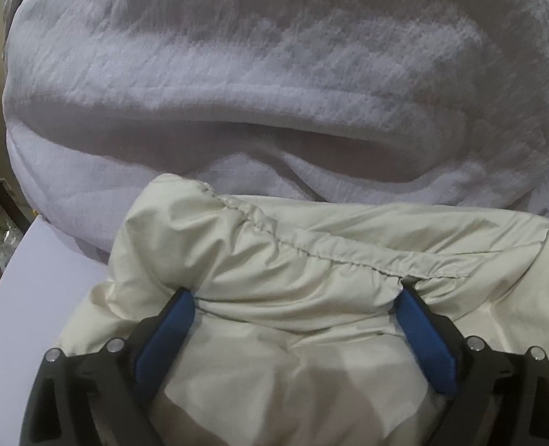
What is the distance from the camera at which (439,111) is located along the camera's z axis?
0.12 m

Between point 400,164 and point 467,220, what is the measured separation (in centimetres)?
5.9

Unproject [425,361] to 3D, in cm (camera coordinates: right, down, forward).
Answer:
(5.8, 5.4, 7.8)

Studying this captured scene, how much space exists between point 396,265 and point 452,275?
3.1cm

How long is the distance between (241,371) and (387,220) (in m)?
0.09

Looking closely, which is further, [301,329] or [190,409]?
[301,329]

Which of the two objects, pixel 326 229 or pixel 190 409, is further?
pixel 326 229

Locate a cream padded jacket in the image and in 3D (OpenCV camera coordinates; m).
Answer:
(296, 368), at (0.008, 0.060, 0.095)

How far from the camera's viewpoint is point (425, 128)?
126 mm

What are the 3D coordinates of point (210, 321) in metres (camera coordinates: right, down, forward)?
(-0.030, 0.044, 0.109)

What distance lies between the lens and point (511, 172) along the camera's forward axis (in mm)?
122

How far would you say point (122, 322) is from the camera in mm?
95

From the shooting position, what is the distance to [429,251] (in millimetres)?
110

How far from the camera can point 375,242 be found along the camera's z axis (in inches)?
4.48

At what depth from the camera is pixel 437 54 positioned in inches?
3.78

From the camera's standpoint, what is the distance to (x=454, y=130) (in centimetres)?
12.2

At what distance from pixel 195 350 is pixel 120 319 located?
0.123 ft
